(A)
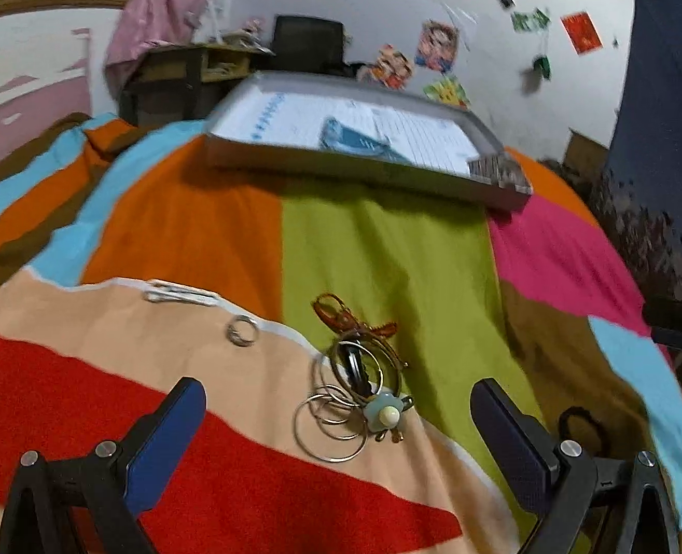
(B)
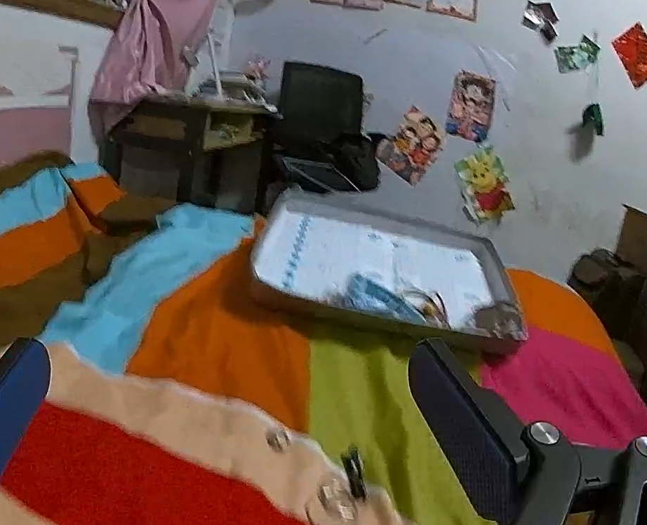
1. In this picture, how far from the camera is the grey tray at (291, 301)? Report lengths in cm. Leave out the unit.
47.8
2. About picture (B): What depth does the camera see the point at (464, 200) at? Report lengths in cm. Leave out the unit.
234.2
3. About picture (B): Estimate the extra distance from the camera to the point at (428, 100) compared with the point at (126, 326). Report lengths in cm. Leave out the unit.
173.6
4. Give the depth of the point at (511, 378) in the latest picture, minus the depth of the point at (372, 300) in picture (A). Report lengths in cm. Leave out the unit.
24.6
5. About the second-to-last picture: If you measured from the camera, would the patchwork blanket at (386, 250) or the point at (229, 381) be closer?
point at (229, 381)
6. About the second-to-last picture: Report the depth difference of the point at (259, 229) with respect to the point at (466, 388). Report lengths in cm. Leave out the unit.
5.7
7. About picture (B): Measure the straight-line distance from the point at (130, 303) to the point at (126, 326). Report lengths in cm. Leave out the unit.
4.5
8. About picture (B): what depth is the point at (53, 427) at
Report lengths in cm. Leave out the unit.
29.1
